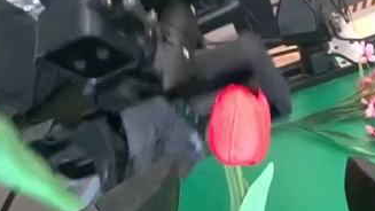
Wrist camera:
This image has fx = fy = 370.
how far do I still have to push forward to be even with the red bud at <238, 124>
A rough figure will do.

87 mm

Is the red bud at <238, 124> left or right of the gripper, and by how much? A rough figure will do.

left 6 mm

